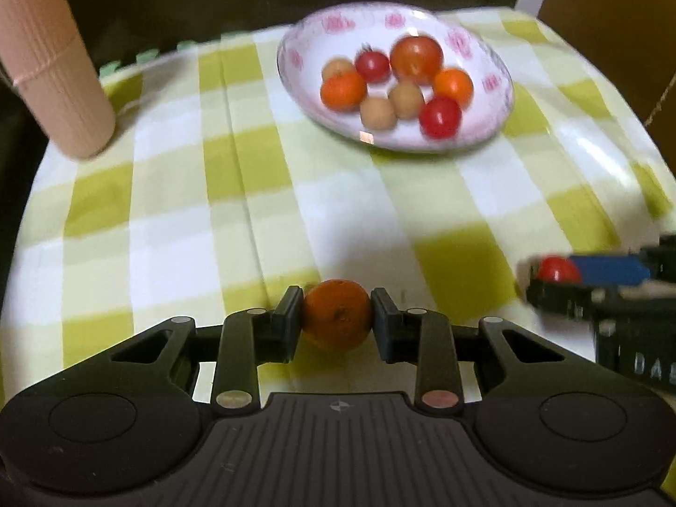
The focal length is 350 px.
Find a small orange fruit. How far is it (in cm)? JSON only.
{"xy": [336, 311], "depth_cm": 14.2}
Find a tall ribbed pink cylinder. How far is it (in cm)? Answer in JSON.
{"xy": [53, 83], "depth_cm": 16.0}
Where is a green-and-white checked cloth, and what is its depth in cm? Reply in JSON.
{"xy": [219, 200], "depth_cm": 21.4}
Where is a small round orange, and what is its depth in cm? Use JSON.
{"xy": [452, 83], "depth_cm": 23.4}
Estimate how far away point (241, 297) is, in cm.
18.4
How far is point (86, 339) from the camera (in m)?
0.158
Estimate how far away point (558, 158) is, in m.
0.247
